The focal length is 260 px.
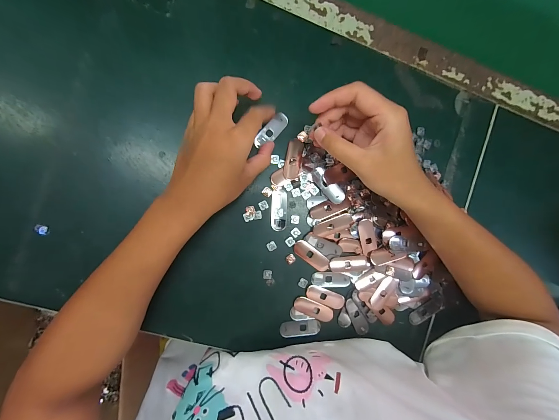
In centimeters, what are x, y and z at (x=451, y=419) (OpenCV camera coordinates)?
(13.3, 16.1, 19.8)

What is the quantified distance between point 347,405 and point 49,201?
34.9cm

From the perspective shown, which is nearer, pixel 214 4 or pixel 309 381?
pixel 309 381

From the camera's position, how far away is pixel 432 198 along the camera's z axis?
24.4cm

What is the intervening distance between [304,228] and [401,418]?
7.46 inches

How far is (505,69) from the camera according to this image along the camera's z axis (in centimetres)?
46.3

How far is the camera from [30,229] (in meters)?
0.267

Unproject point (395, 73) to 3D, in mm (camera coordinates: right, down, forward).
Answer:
(145, -171, 320)

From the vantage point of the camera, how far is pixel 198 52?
292 millimetres

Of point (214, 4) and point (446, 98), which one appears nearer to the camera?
point (214, 4)

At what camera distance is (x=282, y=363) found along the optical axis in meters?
0.260

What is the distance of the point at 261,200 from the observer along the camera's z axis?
0.300 m

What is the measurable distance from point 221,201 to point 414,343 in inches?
12.08

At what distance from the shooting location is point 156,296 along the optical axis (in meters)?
0.286

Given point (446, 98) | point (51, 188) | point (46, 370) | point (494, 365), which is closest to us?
point (46, 370)

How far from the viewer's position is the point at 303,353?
0.877 ft

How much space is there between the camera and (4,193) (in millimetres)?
268

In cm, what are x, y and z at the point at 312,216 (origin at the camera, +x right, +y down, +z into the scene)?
(4.0, 0.8, 31.1)

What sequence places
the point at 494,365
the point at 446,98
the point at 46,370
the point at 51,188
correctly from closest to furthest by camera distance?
the point at 46,370 < the point at 494,365 < the point at 51,188 < the point at 446,98

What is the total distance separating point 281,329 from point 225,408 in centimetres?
9.8

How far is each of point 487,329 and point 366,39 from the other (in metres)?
0.362

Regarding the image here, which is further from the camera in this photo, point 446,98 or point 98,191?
point 446,98
